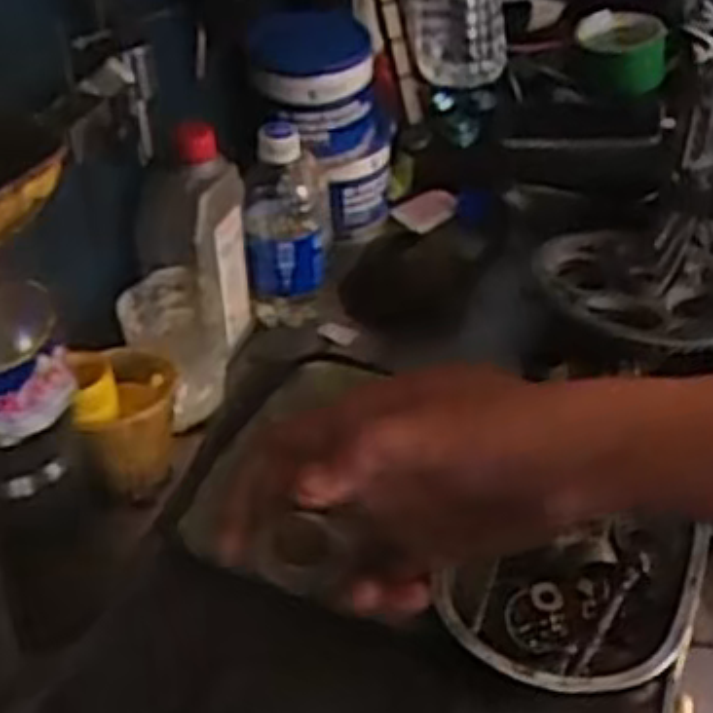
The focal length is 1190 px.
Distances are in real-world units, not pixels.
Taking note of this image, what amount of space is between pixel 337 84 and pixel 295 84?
36 millimetres

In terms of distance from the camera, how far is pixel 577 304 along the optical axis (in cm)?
91.3

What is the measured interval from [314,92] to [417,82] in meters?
0.202

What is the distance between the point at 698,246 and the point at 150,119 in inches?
17.64

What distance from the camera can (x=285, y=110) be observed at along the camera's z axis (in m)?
0.959

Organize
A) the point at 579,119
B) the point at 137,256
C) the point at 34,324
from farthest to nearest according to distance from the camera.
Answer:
1. the point at 579,119
2. the point at 137,256
3. the point at 34,324

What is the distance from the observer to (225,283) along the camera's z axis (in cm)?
90.0

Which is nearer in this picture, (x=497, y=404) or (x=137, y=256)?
(x=497, y=404)

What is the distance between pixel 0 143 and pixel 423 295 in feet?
1.454

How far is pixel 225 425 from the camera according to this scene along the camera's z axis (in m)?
0.880

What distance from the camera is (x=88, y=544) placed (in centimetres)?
75.0

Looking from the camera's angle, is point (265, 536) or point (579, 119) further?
point (579, 119)

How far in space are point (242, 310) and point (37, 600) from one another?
0.961 ft

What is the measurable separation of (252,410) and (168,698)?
0.244m

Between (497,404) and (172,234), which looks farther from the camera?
(172,234)

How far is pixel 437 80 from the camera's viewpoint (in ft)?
3.833

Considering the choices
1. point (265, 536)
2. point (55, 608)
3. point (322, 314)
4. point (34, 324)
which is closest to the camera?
point (265, 536)

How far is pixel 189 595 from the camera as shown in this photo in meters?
0.766

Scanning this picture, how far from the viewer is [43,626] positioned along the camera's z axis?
28.29 inches

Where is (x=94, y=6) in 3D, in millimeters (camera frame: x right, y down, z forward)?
(-174, -233, 810)

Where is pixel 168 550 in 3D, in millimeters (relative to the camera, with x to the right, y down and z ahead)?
(-121, 125, 782)

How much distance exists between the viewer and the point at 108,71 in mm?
778

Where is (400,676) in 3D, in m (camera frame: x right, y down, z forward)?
(0.026, 0.191, 0.709)
